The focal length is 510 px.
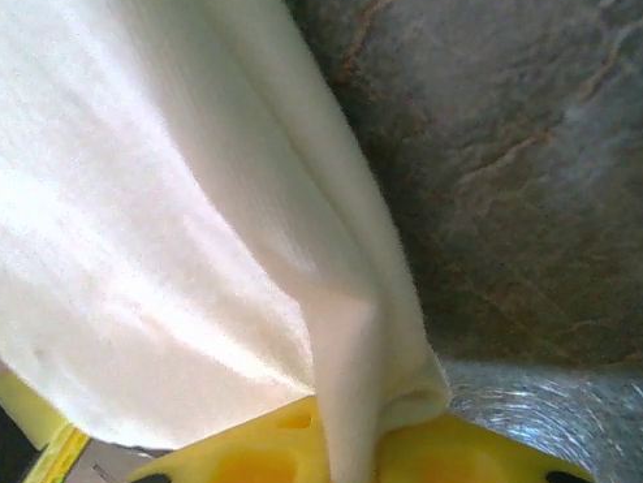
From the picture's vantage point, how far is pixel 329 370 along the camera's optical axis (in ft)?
0.22

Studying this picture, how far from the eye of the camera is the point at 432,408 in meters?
0.08

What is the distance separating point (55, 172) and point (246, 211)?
2.30 inches

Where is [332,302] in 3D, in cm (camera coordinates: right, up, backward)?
(0.1, -0.8, -6.5)

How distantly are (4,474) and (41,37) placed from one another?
0.19 meters

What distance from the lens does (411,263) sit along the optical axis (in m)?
0.07

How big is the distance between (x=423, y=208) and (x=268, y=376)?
0.169 feet

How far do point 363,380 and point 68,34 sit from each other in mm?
62

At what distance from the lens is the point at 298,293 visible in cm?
6.7

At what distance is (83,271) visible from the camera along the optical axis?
122 millimetres

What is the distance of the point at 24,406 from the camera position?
8.18 inches

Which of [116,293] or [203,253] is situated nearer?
[203,253]

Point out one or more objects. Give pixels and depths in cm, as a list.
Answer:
- cloth (155, 179): 8.3 cm

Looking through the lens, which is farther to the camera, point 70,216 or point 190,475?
point 70,216

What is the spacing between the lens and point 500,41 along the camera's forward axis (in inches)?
1.75

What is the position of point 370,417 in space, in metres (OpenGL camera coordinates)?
(0.007, -0.024, -0.069)

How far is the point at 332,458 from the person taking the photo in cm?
6.8

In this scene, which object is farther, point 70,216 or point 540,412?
point 70,216
